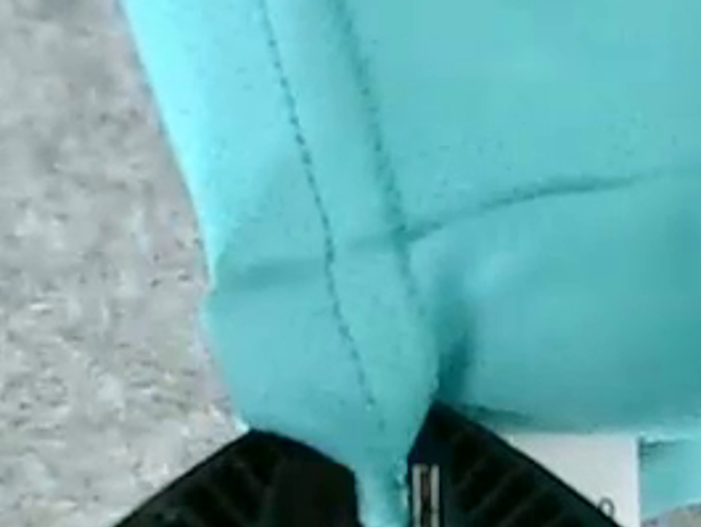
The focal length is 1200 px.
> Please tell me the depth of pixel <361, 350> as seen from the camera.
12.4 centimetres
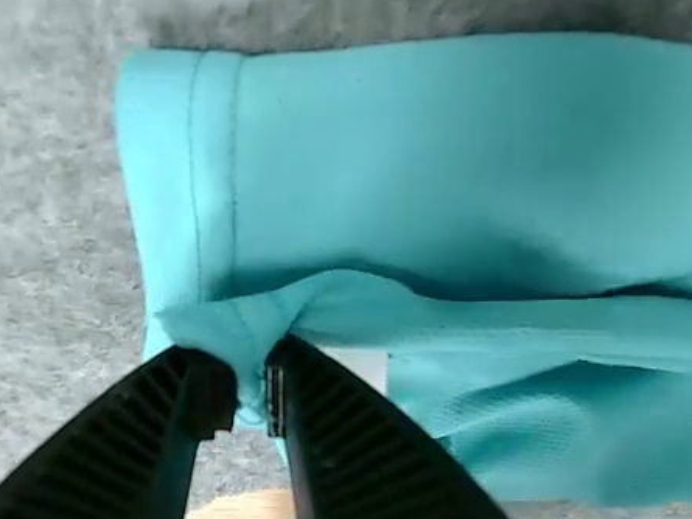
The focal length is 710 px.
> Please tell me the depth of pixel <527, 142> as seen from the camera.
13.0 centimetres
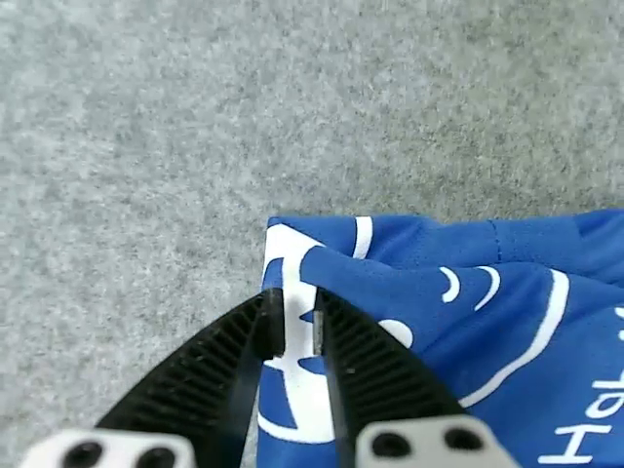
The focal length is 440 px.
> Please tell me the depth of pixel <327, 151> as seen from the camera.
14.0 centimetres
